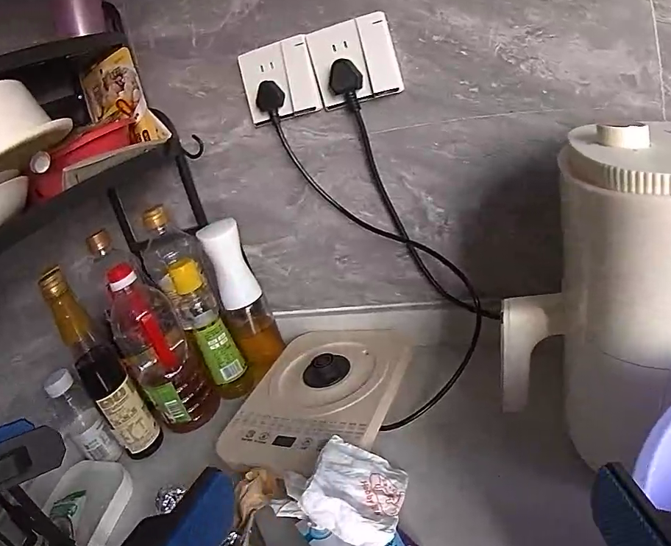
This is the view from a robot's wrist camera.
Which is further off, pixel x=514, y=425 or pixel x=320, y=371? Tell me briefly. I'd go with pixel x=320, y=371.
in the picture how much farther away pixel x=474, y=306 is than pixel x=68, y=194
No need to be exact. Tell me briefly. Just about 12 centimeters.
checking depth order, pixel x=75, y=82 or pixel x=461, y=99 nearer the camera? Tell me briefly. Pixel x=461, y=99 is in front.
